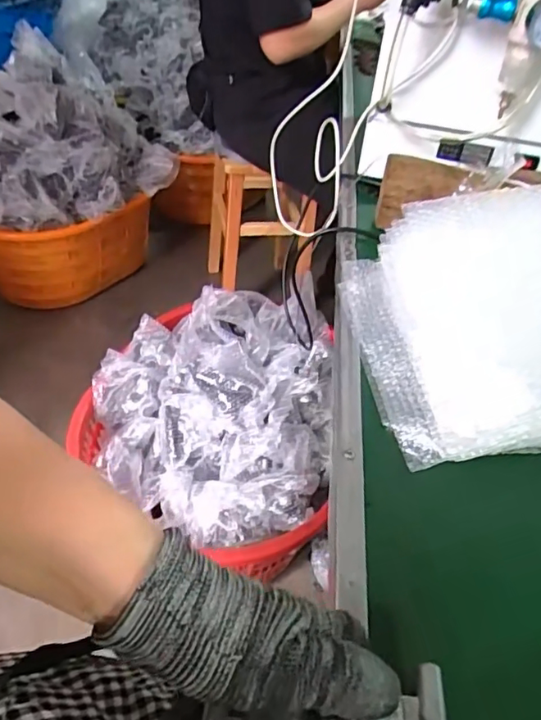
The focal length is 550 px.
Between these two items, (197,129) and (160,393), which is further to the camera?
(197,129)

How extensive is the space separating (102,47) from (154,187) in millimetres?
1113

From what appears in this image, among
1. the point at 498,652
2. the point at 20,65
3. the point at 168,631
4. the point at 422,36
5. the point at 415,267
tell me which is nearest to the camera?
the point at 168,631

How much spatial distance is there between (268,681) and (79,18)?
2.741 metres

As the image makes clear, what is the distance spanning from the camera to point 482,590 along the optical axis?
34.0 cm

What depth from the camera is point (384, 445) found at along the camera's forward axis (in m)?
0.399

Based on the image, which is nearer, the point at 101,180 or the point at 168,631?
the point at 168,631

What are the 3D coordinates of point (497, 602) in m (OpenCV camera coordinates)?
(0.138, 0.148, 0.335)

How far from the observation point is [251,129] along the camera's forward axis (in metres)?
1.193

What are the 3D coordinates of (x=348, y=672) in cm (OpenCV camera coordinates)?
(3.1, 12.3, 21.9)

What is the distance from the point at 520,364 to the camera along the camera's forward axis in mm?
341

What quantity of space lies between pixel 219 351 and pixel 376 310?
567 mm

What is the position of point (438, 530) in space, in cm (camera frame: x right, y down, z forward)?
(11.0, 11.2, 36.1)

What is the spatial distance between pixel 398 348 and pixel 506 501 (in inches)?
5.29

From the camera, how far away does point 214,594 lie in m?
0.219

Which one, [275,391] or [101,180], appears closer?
[275,391]

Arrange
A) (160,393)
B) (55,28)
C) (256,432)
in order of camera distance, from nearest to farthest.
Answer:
(256,432), (160,393), (55,28)

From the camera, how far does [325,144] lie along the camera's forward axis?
71.7 centimetres

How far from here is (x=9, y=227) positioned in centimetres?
131.3

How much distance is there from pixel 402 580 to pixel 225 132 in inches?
44.65

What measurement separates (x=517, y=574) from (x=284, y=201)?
1.392 m

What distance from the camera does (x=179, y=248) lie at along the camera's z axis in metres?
1.797

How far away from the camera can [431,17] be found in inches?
20.66
